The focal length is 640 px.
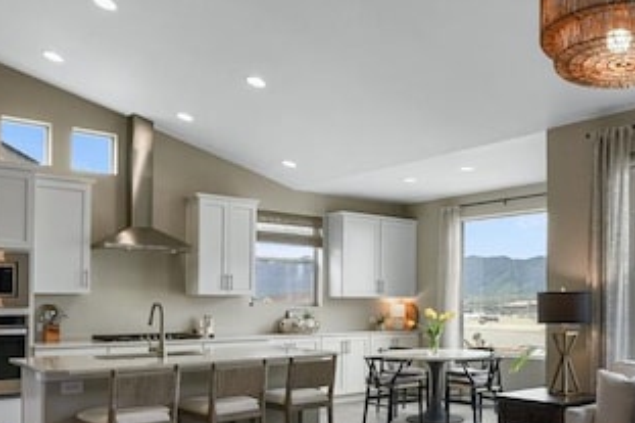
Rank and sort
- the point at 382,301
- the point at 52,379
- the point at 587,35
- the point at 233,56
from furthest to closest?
the point at 382,301 → the point at 233,56 → the point at 52,379 → the point at 587,35

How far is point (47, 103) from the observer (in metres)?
7.16

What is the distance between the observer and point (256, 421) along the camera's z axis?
4.69 metres

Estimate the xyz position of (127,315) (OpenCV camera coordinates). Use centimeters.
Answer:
(-196, 114, 728)

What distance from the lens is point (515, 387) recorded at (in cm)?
748

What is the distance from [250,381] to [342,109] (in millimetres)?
2717

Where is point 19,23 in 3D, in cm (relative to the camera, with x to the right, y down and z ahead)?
(-230, -145, 599)

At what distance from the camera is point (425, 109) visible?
5543 millimetres

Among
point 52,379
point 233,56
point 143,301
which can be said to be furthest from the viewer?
point 143,301

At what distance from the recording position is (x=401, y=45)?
15.6 feet

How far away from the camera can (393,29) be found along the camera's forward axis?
4.59 m

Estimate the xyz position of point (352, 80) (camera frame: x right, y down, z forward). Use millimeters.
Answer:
(319, -1043, 5448)

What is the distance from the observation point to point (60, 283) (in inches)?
264

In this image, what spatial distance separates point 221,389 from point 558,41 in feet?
9.82

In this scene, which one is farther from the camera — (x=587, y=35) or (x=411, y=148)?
(x=411, y=148)

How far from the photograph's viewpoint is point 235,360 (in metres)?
4.39

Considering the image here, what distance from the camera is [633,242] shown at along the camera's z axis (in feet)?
15.3

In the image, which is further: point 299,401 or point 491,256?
point 491,256

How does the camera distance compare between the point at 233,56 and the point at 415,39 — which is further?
the point at 233,56

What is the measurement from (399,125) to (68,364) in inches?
132

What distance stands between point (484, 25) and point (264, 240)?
4.78 m

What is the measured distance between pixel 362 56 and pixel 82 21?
222cm

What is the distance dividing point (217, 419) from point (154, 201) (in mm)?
3838
